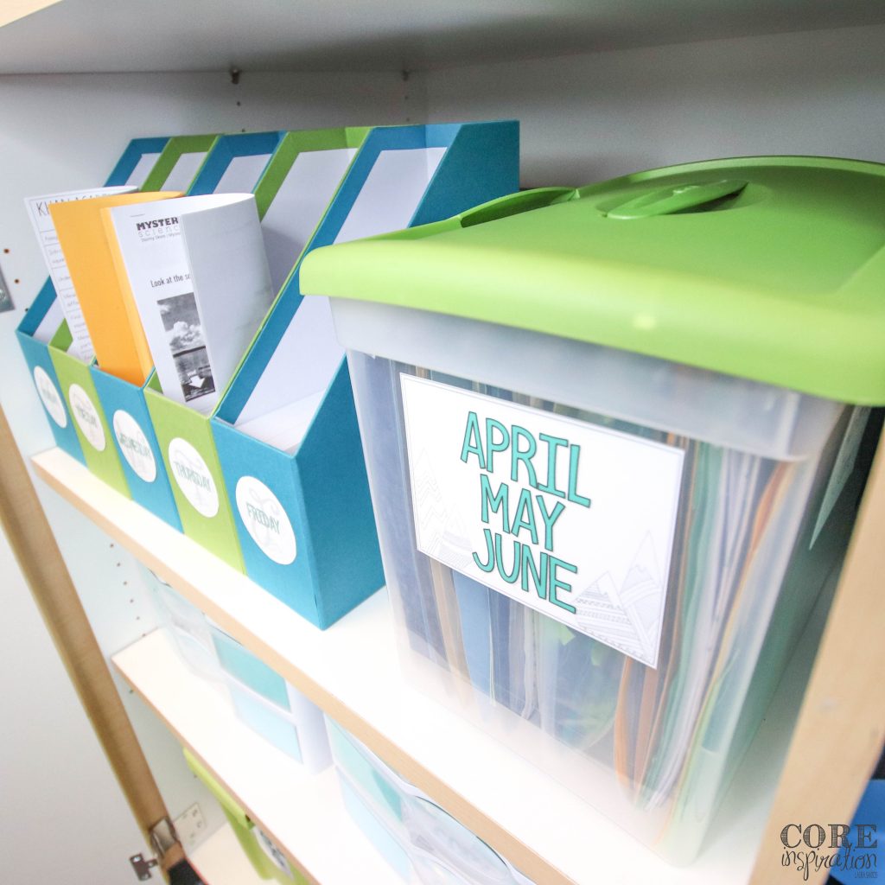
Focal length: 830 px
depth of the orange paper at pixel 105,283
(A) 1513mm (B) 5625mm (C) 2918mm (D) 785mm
D
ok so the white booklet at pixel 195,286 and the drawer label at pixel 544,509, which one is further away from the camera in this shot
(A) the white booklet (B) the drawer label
A
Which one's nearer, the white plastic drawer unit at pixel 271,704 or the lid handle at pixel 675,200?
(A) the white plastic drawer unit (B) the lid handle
B
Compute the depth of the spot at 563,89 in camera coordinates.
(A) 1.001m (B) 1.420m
A
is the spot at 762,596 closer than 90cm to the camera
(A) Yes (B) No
A
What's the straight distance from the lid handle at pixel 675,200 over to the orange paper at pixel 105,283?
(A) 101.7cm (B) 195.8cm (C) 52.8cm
C
